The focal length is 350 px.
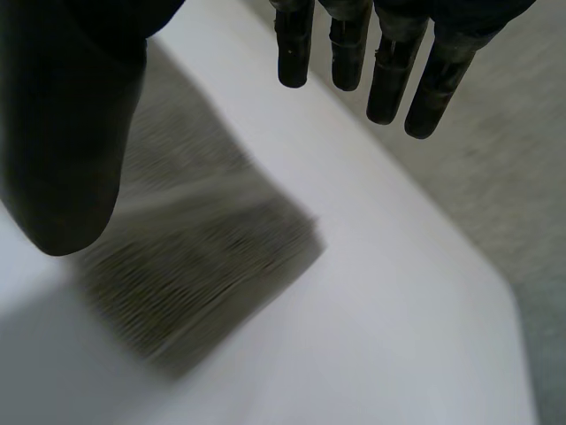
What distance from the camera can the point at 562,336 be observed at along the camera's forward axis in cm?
61.8

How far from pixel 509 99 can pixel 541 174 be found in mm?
131

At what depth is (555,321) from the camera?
61.3cm

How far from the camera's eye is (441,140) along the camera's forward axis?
0.600 metres

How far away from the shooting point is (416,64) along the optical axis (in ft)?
1.887

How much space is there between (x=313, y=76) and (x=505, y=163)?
36.3 cm

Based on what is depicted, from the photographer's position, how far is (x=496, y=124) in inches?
21.83

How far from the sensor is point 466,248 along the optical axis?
60.8 centimetres

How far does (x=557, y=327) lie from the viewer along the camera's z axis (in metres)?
0.615

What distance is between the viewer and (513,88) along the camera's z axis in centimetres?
52.9

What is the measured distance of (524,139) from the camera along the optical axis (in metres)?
0.544

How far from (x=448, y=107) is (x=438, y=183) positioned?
0.133m

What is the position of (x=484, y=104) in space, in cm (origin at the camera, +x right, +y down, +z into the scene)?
(32.7, -16.9, 55.3)

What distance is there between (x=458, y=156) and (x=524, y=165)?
9.8 cm

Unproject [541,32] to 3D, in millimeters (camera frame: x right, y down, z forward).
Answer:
(373, -253, 493)

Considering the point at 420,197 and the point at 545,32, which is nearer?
the point at 545,32

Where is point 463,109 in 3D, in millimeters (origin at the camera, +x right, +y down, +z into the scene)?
(303, -165, 569)

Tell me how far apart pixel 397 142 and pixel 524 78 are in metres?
0.207
